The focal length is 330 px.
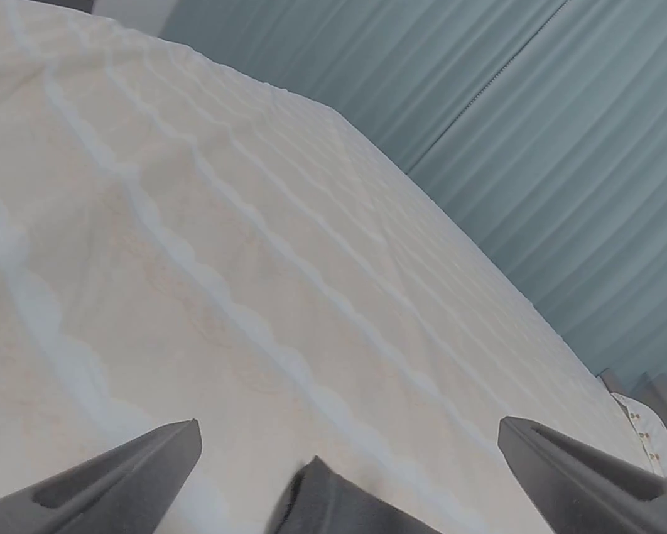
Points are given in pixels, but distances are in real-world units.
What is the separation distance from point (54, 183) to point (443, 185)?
1.336 metres

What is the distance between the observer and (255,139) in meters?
0.339

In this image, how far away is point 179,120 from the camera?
25.6 cm

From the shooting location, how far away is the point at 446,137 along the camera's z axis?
1237 mm

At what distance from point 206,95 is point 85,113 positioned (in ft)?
0.644

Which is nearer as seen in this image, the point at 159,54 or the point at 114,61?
the point at 114,61

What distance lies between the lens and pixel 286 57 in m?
1.394

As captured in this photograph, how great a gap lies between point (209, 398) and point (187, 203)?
4.81 inches

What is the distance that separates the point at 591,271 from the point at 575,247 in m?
0.134

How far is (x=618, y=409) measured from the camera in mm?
826

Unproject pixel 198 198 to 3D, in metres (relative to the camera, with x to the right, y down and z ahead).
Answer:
(-0.087, -0.044, 0.199)

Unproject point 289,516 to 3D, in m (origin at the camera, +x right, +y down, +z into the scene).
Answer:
(-0.017, 0.090, 0.099)

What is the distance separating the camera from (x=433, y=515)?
0.137m

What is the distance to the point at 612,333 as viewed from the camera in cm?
118.5

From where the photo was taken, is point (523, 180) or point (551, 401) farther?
point (523, 180)

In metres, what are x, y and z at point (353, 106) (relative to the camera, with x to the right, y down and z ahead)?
(0.083, -0.703, 1.344)

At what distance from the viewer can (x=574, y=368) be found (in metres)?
0.703

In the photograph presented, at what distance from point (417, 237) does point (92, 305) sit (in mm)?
450

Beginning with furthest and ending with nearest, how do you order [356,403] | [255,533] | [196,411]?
[356,403] > [196,411] > [255,533]

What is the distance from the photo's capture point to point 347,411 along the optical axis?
15.7 cm

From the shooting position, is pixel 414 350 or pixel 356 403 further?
pixel 414 350

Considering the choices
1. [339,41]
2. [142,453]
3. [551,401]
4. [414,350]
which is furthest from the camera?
[339,41]

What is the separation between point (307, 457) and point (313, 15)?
1.709m
